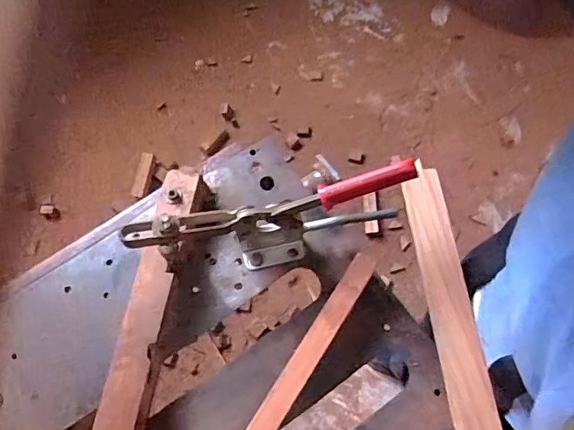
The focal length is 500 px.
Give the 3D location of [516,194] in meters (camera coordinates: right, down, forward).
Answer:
(0.661, -0.059, 1.440)

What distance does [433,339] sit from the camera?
52.5cm

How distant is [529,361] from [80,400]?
42.8 centimetres

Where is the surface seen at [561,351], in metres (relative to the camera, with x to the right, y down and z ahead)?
(0.172, 0.086, 0.313)

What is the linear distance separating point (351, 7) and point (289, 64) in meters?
0.33

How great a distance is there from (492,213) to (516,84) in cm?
48.2

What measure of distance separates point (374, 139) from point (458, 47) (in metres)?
0.49

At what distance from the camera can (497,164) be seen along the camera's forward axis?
1.48 meters

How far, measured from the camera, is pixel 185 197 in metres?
0.56

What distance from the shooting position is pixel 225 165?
614 mm

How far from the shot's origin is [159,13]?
1.68 meters

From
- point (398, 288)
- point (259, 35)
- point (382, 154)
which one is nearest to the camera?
point (398, 288)

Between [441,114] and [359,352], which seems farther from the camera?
[441,114]

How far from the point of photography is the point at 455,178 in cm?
147.4

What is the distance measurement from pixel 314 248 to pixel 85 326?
0.27 meters

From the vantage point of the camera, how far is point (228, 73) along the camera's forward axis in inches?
65.48

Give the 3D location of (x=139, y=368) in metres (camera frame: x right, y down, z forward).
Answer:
(-0.143, 0.149, 0.486)

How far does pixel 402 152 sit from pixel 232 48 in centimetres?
67.2

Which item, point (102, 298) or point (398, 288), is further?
point (398, 288)

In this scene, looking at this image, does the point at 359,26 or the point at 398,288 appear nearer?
the point at 398,288

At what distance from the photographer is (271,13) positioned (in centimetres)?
173.0

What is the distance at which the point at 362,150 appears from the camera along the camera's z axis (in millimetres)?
1538

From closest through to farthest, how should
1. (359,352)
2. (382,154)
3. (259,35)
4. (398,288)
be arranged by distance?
(359,352)
(398,288)
(382,154)
(259,35)
